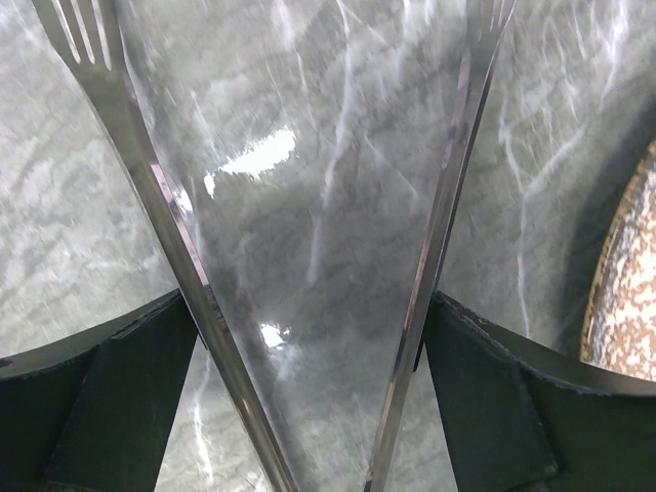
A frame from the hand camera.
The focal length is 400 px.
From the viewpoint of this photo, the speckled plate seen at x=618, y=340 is 14.2 cm away.
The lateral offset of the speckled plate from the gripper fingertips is 11.0 cm right.
